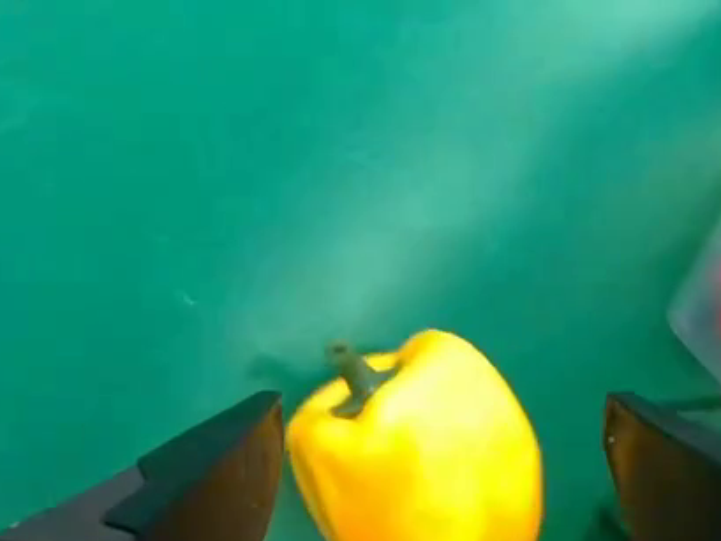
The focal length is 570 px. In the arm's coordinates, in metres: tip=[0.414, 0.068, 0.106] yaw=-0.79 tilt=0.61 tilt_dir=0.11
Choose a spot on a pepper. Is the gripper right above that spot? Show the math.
Pepper: pixel (423, 476)
Where the gripper would land: (365, 412)
Gap right in the image ≈ 0.014 m
Gap up in the image ≈ -0.016 m
Image right, in the arm's axes = (cos(yaw), sin(yaw)) = (cos(-0.79), sin(-0.79)) = (0.704, -0.710)
Image up, in the arm's axes = (-sin(yaw), cos(yaw)) = (0.710, 0.704)
Move = gap right * image right + gap up * image up = 0.014 * (0.704, -0.710) + (-0.016) * (0.710, 0.704) = (-0.002, -0.021) m
Target = tip + move = (0.414, 0.068) + (-0.002, -0.021) = (0.412, 0.047) m
Distance to move = sqrt((-0.002)^2 + (-0.021)^2) = 0.021 m
Lined up (within 0.02 m)? 0.021 >= 0.02, so no
